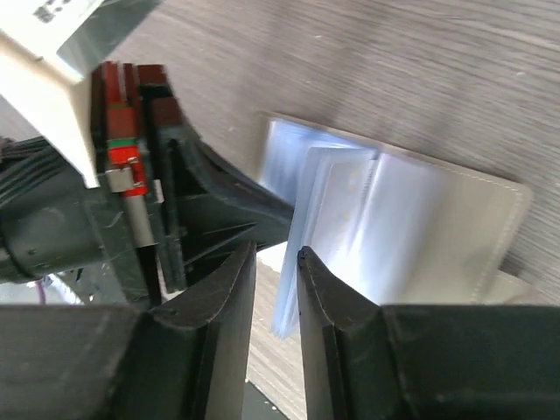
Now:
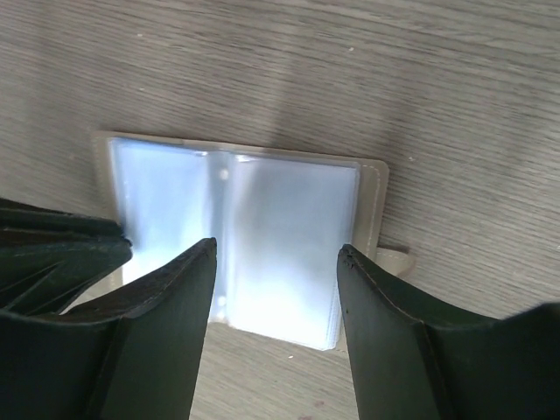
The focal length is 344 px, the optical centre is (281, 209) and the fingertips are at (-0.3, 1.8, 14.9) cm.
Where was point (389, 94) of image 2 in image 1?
[550, 119]
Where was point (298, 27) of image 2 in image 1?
[470, 47]
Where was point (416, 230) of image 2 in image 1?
[545, 254]
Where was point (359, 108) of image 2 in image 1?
[514, 128]
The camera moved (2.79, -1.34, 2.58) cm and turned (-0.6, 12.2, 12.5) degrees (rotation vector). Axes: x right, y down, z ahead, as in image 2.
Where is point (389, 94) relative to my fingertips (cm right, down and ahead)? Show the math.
Match in image 1: (550, 119)
Lens distortion: small
Without the rotation = (550, 119) rotated by (0.6, -12.2, -12.5) degrees = (427, 84)
Disparity in x = 427 - 389 = 38 px
Pixels from centre = 427 - 281 = 146 px
Depth = (focal length × move right - pixels from centre × move ahead) / disparity = (344 × 2.79 - 146 × 2.58) / 38 = (959.76 - 376.68) / 38 = 583.08 / 38 = 15.3 cm
Right of the camera = (x - centre x) × depth / focal length = (389 - 281) × 15.3 / 344 = 4.8 cm
Down from the camera = (y - centre y) × depth / focal length = (94 - 209) × 15.3 / 344 = -5.1 cm
From the fingertips = (right, down, depth) - fingertips = (4.8, -5.1, 15.3) - (-0.3, 1.8, 14.9) = (5.1, -6.9, 0.4) cm
Between the fingers? no
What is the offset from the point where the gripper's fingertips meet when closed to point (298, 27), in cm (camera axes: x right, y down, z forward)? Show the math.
Match in image 1: (470, 47)
Lens distortion: small
Without the rotation = (470, 47) rotated by (0.6, -12.2, -12.5) degrees = (349, 28)
Disparity in x = 349 - 298 = 51 px
Pixels from centre = 349 - 281 = 68 px
Depth = (focal length × move right - pixels from centre × move ahead) / disparity = (344 × 2.79 - 68 × 2.58) / 51 = (959.76 - 175.44) / 51 = 784.32 / 51 = 15.4 cm
Right of the camera = (x - centre x) × depth / focal length = (298 - 281) × 15.4 / 344 = 0.8 cm
Down from the camera = (y - centre y) × depth / focal length = (27 - 209) × 15.4 / 344 = -8.1 cm
From the fingertips = (right, down, depth) - fingertips = (0.8, -8.1, 15.4) - (-0.3, 1.8, 14.9) = (1.1, -9.9, 0.5) cm
Between the fingers? no
